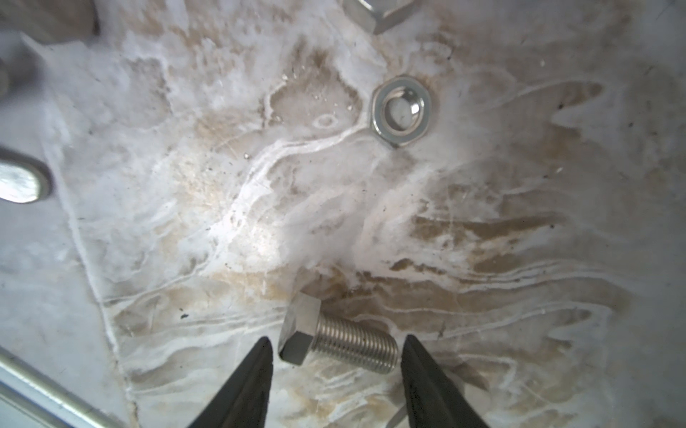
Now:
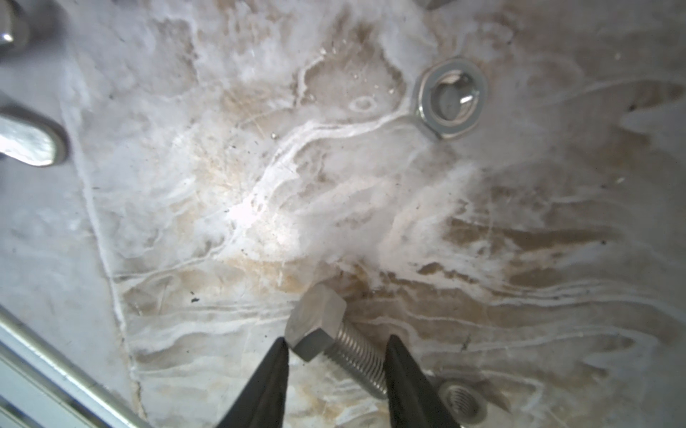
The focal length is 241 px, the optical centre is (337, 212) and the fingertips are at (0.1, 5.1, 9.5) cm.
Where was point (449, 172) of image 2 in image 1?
[409, 176]
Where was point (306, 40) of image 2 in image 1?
[268, 68]
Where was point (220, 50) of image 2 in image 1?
[190, 83]
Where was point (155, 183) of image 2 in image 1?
[138, 208]
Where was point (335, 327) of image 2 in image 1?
[313, 325]
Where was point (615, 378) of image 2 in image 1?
[579, 348]
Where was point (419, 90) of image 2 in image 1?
[372, 106]
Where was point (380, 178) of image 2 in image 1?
[348, 186]
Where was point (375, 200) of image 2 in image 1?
[345, 206]
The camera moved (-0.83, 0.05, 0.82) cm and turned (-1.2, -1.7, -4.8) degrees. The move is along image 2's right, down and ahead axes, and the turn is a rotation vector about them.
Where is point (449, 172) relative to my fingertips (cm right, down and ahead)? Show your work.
Match in image 1: (409, 176)
Lens distortion: small
Corrected for the turn = (409, 176) rotated by (1.2, 1.7, 4.8) degrees = (420, 177)
Disparity in x = 420 − 449 = -29 px
Pixels from centre = 420 − 337 = 83 px
Depth = (focal length × move right − pixels from centre × move ahead) / disparity = (241 × (-0.83) − 83 × 0.82) / (-29) = (-200.03 − 68.06) / (-29) = -268.09 / (-29) = 9.2 cm
Right of the camera = (x − centre x) × depth / focal length = (449 − 337) × 9.2 / 241 = 4.3 cm
Down from the camera = (y − centre y) × depth / focal length = (172 − 212) × 9.2 / 241 = -1.5 cm
Offset = (right, down, depth) − fingertips = (4.3, -1.5, 9.2) − (0.1, 5.1, 9.5) = (4.2, -6.6, -0.3) cm
Between the fingers? no
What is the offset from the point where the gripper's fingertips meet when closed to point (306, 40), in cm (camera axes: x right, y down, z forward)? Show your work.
Match in image 1: (268, 68)
Lens distortion: small
Corrected for the turn = (268, 68) rotated by (1.2, 1.7, 4.8) degrees = (287, 57)
Disparity in x = 287 − 306 = -19 px
Pixels from centre = 287 − 337 = -50 px
Depth = (focal length × move right − pixels from centre × move ahead) / disparity = (241 × (-0.83) − (-50) × 0.82) / (-19) = (-200.03 − (-41)) / (-19) = -159.03 / (-19) = 8.4 cm
Right of the camera ≈ -1.1 cm
Down from the camera ≈ -5.6 cm
Offset = (right, down, depth) − fingertips = (-1.1, -5.6, 8.4) − (0.1, 5.1, 9.5) = (-1.2, -10.7, -1.1) cm
Between the fingers? no
